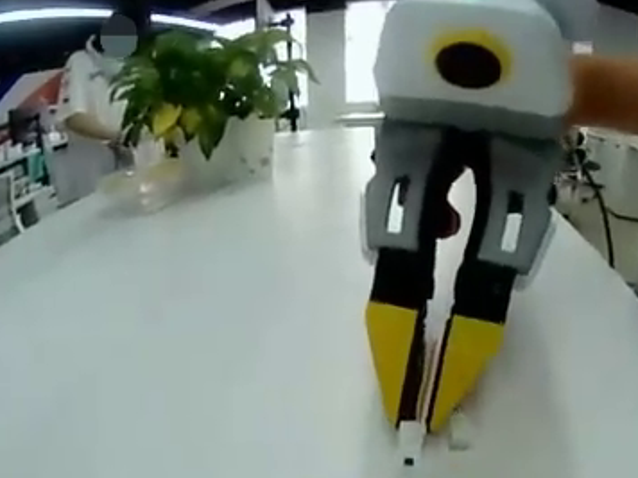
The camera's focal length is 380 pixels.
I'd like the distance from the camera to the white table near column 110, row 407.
17.9 centimeters
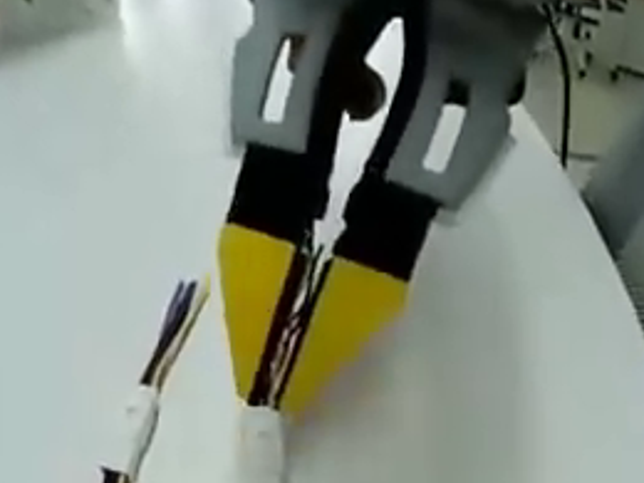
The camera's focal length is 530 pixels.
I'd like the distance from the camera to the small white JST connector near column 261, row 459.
13.4 centimeters
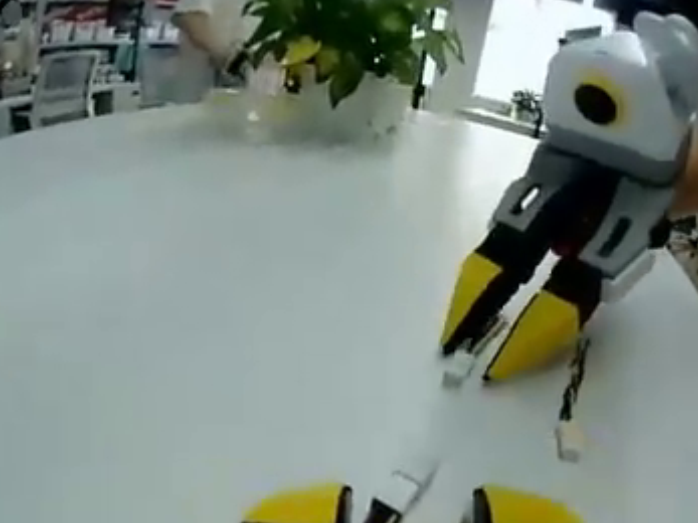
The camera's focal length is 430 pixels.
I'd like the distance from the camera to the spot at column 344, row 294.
24.3 centimeters
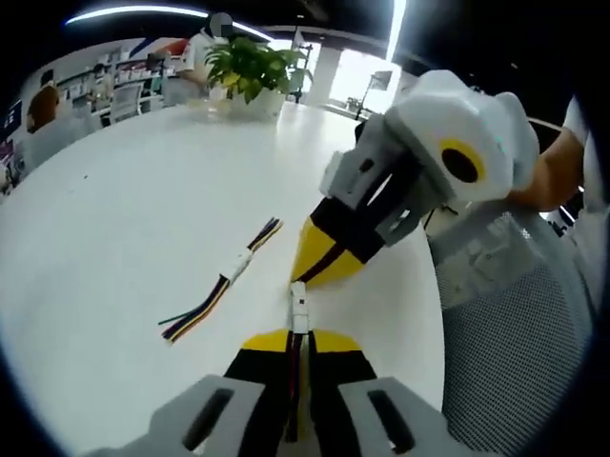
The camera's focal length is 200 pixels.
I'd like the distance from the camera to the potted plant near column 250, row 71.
46.0 centimeters
